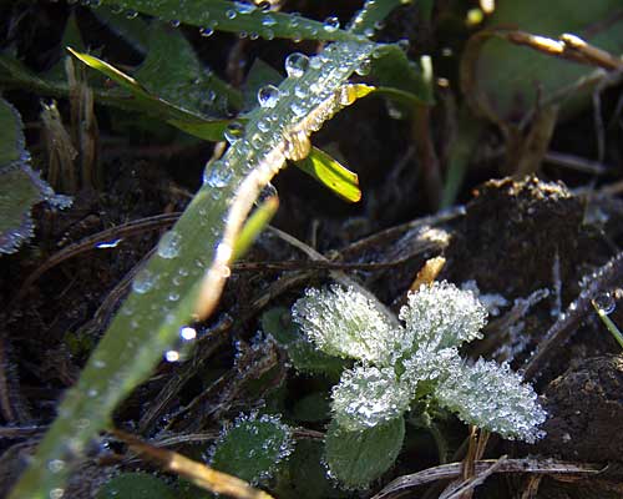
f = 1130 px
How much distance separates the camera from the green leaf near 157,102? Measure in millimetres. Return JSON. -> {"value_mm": 123}
